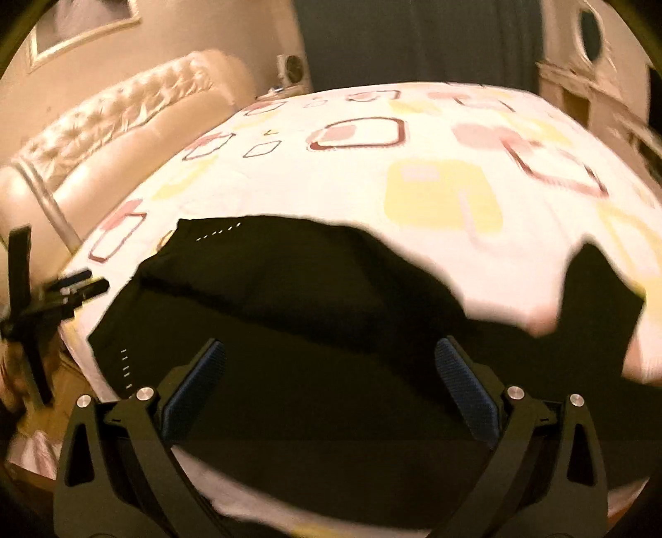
- Camera-to-pants at <310, 298> range?
A: 463 mm
B: 229 mm
C: 114 mm
- B: 229 mm
- Along the viewing direction, how far away is the spot at <196, 246>?
A: 360 mm
B: 775 mm
C: 1670 mm
D: 167 mm
- A: 360 mm
- Is the spot at <501, 349> more distant from the camera than 400 mm?
A: No
B: Yes
- A: No
- Measure the pants at <310, 298> to the spot at <449, 287>, straight line.
A: 71 mm
B: 140 mm
C: 35 mm
D: 18 mm
- B: 140 mm
- Along the viewing direction, how far away is the spot at <449, 287>?
A: 241 mm
B: 135 mm
- A: 241 mm
- The spot at <270, 441> is it farther from camera than the spot at <267, 292>?
A: No
B: Yes
- A: No
- The spot at <322, 330> or the spot at <384, 413>: which one is farther away from the camera?
A: the spot at <384, 413>
B: the spot at <322, 330>
- B: the spot at <322, 330>
